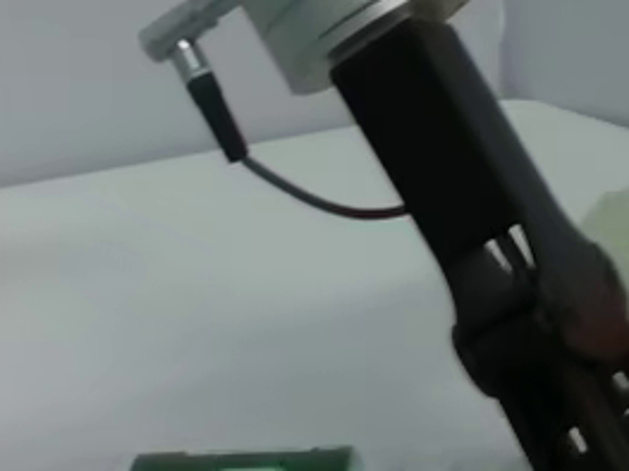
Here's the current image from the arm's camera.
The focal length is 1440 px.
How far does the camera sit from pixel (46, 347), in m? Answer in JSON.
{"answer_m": 0.632}

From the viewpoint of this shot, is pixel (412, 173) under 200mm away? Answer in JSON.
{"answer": false}

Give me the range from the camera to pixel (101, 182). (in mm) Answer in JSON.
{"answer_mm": 894}

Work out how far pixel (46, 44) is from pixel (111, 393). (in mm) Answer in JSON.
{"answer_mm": 366}

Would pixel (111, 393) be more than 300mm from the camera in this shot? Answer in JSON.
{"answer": true}

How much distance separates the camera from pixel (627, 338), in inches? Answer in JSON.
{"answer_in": 13.3}

